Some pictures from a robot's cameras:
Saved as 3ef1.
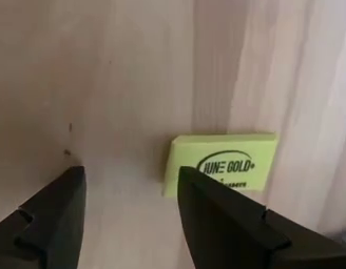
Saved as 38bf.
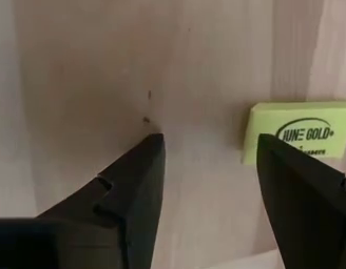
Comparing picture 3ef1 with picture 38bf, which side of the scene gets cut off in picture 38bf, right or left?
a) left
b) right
b

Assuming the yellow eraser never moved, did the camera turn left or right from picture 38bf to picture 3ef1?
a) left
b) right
b

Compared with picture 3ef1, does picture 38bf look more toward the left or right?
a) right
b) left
b

